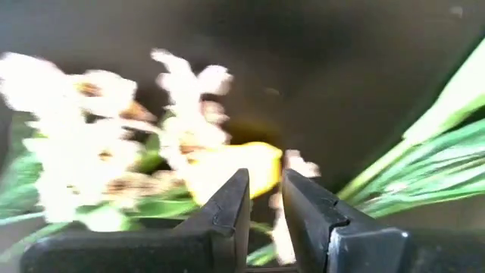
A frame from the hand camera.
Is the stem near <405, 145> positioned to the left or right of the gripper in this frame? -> Right
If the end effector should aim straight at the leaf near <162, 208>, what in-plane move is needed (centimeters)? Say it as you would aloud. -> Left six centimetres / down three centimetres
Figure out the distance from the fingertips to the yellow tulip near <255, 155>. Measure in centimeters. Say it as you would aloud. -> Three centimetres
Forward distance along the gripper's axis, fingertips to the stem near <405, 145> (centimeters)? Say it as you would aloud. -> Four centimetres
